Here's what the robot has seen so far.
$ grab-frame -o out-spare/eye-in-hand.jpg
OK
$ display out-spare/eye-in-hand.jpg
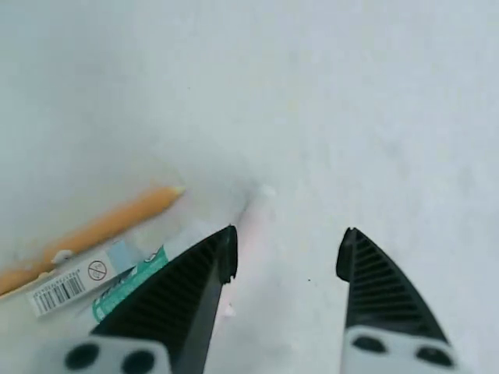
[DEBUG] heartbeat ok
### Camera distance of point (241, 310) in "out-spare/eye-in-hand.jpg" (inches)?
Maybe 7.5 inches.

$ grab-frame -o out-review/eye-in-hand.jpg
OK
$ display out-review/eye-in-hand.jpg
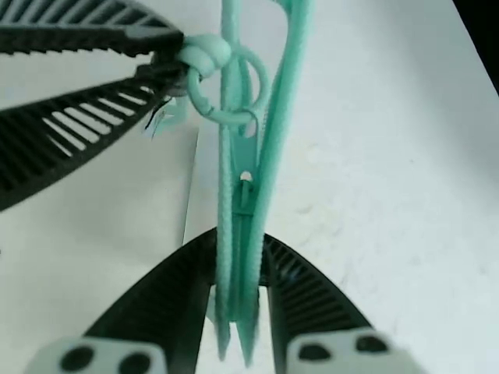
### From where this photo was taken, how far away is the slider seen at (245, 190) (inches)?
It's roughly 5.1 inches from the lens.

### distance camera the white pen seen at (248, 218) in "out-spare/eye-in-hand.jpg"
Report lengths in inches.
7.4 inches from the camera.

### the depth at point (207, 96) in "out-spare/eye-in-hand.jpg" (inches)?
Roughly 7.4 inches from the viewpoint.

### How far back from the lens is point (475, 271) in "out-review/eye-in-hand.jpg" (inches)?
About 14.4 inches from the camera.

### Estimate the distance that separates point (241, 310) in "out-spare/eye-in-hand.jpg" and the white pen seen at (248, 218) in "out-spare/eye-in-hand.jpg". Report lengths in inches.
Estimated: 1.9 inches.

